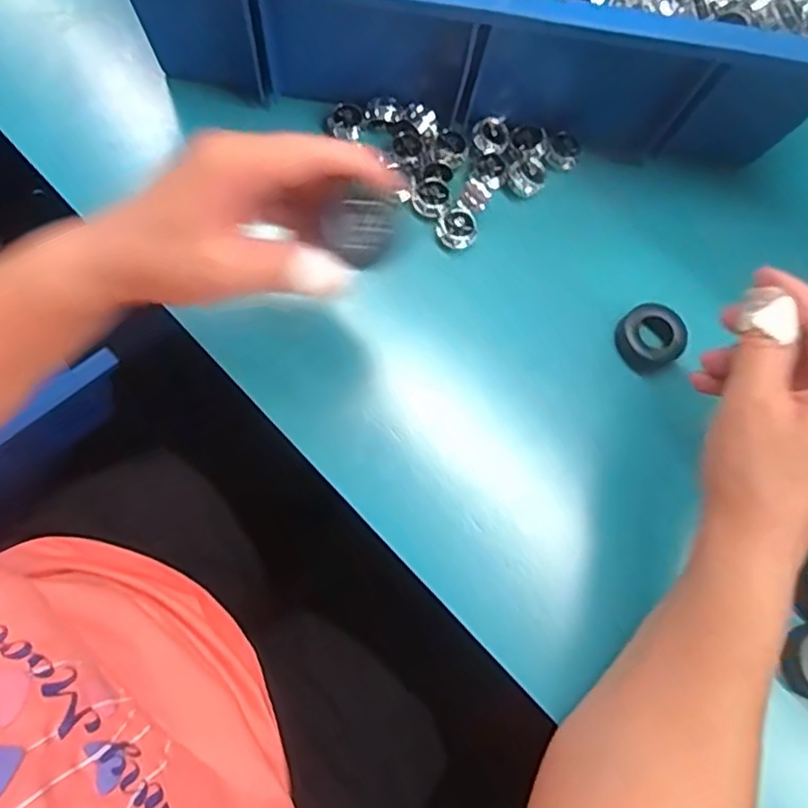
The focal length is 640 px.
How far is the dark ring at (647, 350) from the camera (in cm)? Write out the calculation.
Edges: (621, 359), (680, 317)
Physical size ≈ 4.3 cm
Apparent size = √((680 - 621)² + (359 - 317)²) = 72 px
Distance from the camera = focal length × physical size / apparent size = 640 × 4.3 / 72 = 38.2 cm
